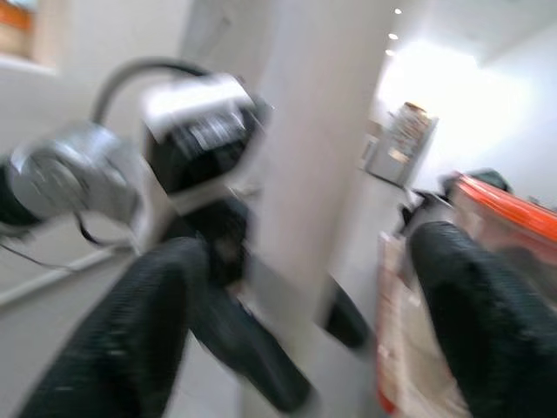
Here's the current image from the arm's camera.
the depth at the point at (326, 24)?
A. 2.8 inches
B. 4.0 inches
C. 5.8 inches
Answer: B
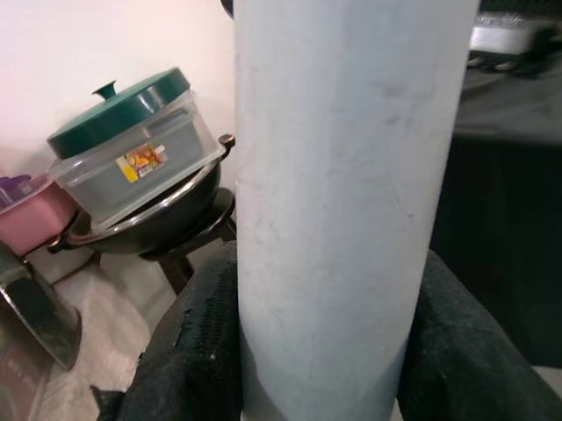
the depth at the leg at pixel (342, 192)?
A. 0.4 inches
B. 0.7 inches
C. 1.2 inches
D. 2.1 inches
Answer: D
